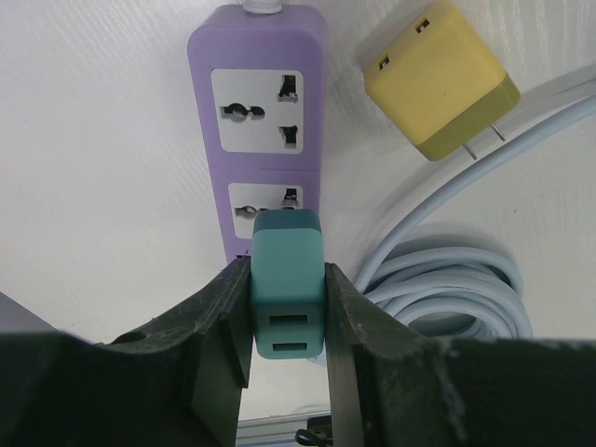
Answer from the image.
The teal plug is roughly 2.5 centimeters across.
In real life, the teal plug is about 5.6 centimeters long.
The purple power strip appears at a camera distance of 12.4 centimeters.
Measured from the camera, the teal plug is 12.9 centimeters away.
